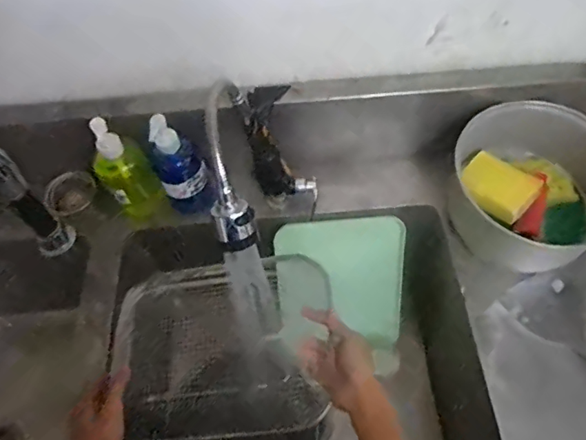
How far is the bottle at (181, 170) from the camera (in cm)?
72.5
